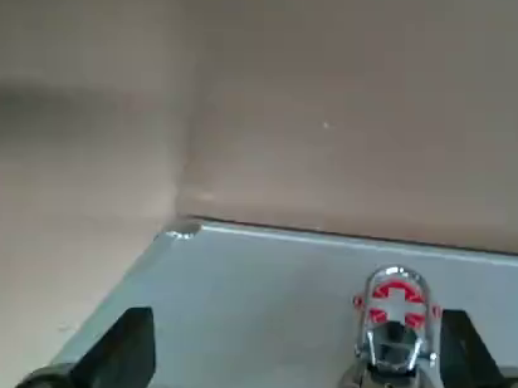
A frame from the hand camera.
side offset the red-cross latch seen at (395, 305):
Right: 1.4 in
